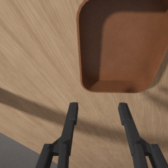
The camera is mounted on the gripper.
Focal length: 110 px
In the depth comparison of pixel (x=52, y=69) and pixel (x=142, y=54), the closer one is pixel (x=142, y=54).
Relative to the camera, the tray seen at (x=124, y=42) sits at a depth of 22.8 centimetres.
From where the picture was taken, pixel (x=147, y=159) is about 65.5 centimetres away.
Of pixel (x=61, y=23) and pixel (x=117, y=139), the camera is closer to pixel (x=61, y=23).
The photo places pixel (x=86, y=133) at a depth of 48.7 centimetres.
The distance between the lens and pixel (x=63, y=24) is 22.0 centimetres.
